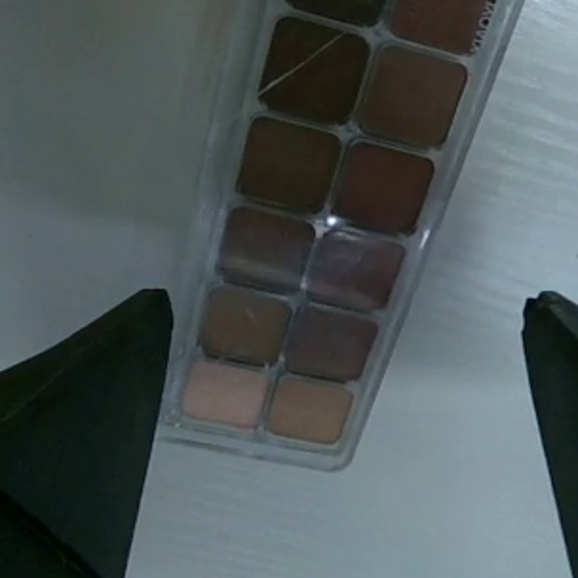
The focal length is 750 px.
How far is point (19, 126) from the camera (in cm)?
15.5
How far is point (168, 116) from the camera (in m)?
0.155
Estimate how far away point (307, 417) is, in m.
0.188
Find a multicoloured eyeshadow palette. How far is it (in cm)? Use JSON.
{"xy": [369, 12], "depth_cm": 14.5}
